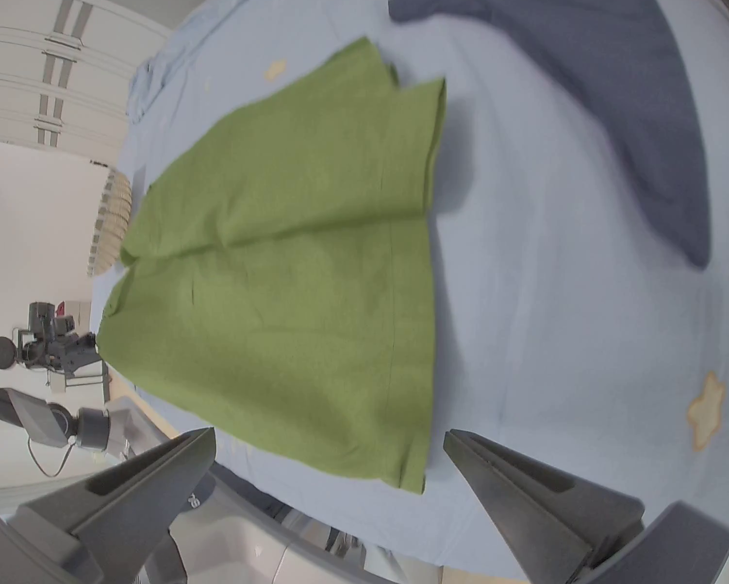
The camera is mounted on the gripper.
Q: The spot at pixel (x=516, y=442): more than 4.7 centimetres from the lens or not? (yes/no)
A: yes
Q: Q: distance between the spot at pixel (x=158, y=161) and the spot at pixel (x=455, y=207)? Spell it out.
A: fifty-five centimetres
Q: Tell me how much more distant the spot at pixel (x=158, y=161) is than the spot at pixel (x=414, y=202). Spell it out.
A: twenty-five centimetres
